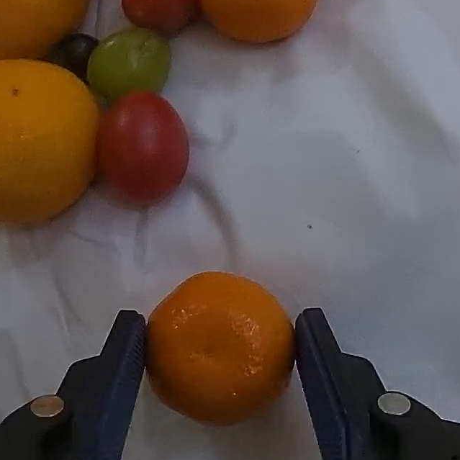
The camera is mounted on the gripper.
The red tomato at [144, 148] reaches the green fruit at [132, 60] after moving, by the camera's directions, 0.8 centimeters to the left, 3.4 centimeters up and 1.3 centimeters forward.
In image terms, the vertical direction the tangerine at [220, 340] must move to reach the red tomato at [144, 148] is up.
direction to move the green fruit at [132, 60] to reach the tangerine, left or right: right
